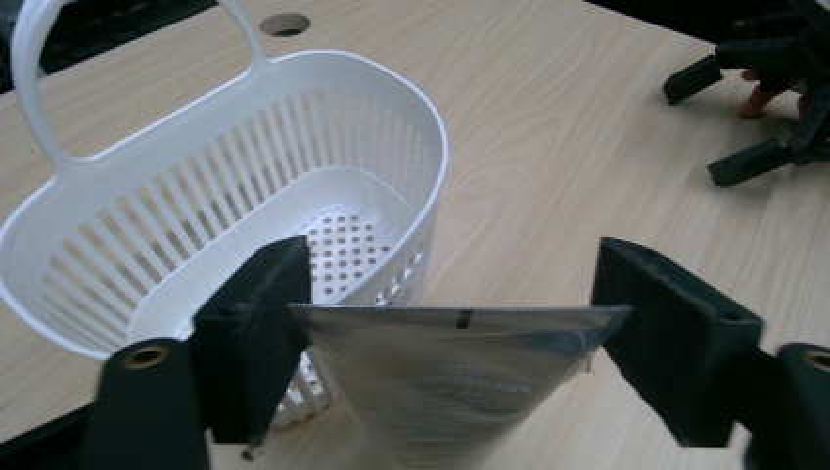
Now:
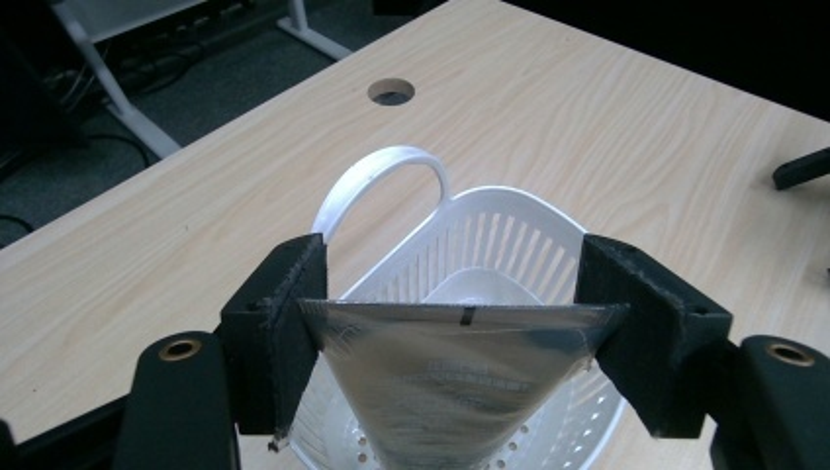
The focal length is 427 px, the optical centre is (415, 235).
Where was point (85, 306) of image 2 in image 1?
out of view
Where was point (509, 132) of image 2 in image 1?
[405, 58]
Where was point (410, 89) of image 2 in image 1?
[307, 23]
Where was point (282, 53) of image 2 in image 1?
hidden
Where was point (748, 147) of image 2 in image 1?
[646, 69]
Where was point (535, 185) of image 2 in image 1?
hidden
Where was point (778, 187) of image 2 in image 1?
[670, 102]
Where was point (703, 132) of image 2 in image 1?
[603, 56]
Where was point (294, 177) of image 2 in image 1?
[166, 102]
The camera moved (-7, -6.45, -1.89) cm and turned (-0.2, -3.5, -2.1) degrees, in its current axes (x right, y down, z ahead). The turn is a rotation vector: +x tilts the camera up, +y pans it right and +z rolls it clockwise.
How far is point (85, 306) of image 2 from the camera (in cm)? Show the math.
Match in image 1: out of view, so can't triangulate
Depth ≈ 29.5 cm
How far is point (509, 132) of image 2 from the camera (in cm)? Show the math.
Match in image 1: (405, 58)
Lens distortion: small
Without the rotation = (405, 58) rotated by (0.2, 3.5, 2.1) degrees = (438, 56)
Parallax in y = 56 - 132 = -76 px
Pixels from centre = 56 - 235 = -179 px
Depth = (focal length · move down - pixels from centre · move ahead) / parallax = (427 · (-6.45) - (-179) · (-1.89)) / (-76) = (-2754.15 - 338.31) / (-76) = -3092.46 / (-76) = 40.7 cm
